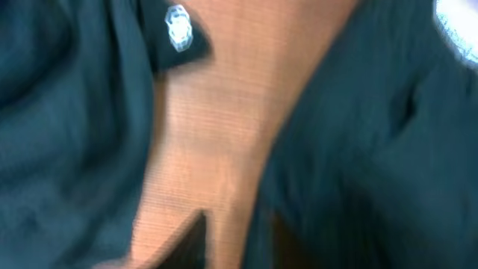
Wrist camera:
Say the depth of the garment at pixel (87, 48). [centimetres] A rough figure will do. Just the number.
14
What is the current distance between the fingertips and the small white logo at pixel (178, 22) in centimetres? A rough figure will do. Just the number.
15
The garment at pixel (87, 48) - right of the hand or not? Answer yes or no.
No.
